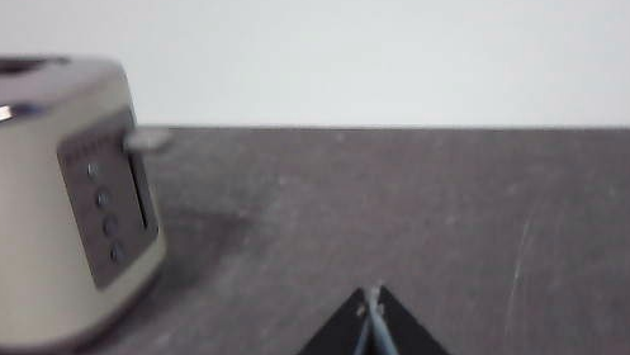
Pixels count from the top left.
At what distance from the camera does the toaster seen at (61, 237) appear? I need it in centimeters. Reply in plain English. -> As far as I can tell, the toaster seen at (61, 237) is 35.4 cm from the camera.
Determine if the toaster seen at (61, 237) is positioned left of the end effector. -> yes
